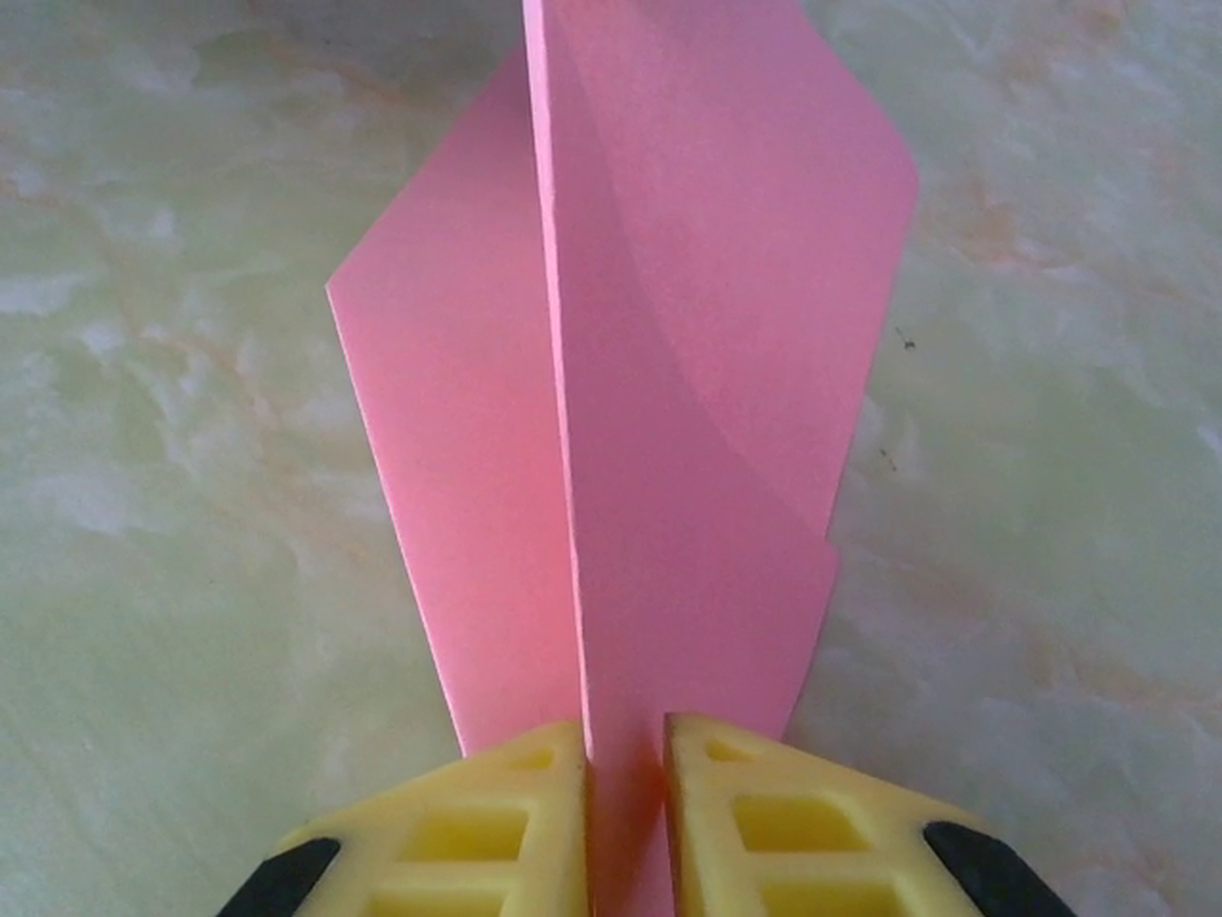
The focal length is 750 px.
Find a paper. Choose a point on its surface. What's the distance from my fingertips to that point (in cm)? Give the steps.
Where the fingertips would meet: pixel (630, 751), depth ≈ 9.3 cm
Paper: pixel (608, 482), depth ≈ 8.7 cm
Forward = object depth - fingertip depth = 8.7 - 9.3 = -0.6 cm
Right of the fingertips ≈ -0.3 cm
Down from the fingertips ≈ -3.4 cm
Distance = sqrt(forward^2 + right^2 + down^2) = sqrt((-0.6)^2 + (-0.3)^2 + (-3.4)^2) = 3.5 cm
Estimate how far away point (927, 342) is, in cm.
15.7
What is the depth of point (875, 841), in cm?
6.2
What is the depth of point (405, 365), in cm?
12.7
